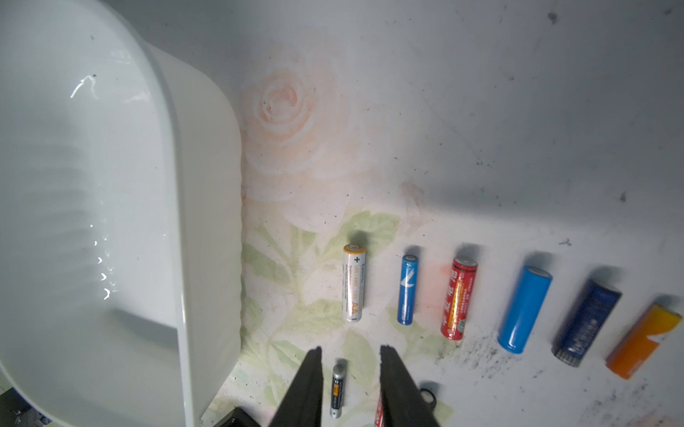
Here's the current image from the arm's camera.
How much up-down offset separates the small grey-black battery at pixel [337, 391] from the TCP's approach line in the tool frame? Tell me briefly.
Estimate: 108 mm down.

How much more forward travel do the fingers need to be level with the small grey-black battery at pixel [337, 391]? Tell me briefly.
49 mm from the fingertips.

